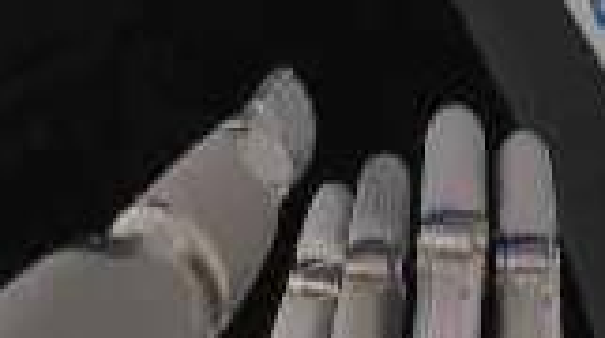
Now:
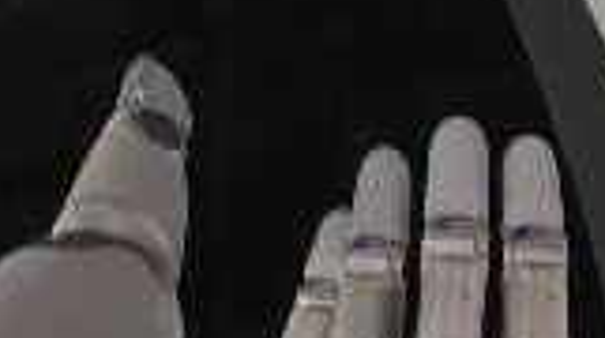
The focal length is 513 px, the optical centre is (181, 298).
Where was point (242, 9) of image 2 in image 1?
out of view
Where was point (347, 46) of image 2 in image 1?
[264, 15]
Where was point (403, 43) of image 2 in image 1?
[323, 1]
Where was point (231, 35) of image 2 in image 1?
[143, 25]
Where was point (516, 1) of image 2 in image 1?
out of view
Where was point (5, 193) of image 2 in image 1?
out of view
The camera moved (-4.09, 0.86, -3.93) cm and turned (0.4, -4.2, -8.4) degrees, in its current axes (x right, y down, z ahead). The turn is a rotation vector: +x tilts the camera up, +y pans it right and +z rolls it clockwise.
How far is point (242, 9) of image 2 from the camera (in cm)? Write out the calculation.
Same point in image 1: out of view, so can't triangulate
Depth ≈ 95.2 cm
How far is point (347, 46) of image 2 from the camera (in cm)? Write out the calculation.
Same point in image 1: (264, 15)
Lens distortion: too large to triangulate
Depth ≈ 86.0 cm
